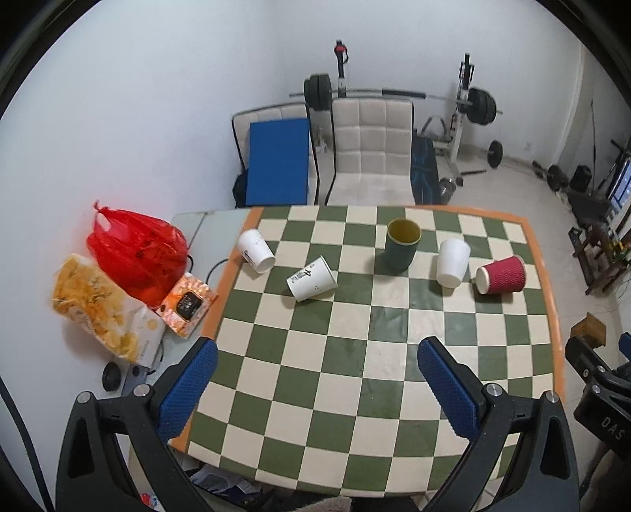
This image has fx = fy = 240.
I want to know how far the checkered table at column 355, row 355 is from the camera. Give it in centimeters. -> 43.4 cm.
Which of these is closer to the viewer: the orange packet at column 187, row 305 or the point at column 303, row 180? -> The orange packet at column 187, row 305.
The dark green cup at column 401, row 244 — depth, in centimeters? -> 43.9 cm.
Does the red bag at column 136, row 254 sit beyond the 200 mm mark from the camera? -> Yes.
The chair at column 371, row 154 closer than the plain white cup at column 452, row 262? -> No.
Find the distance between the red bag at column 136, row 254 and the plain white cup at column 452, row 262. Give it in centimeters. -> 70.7 cm.
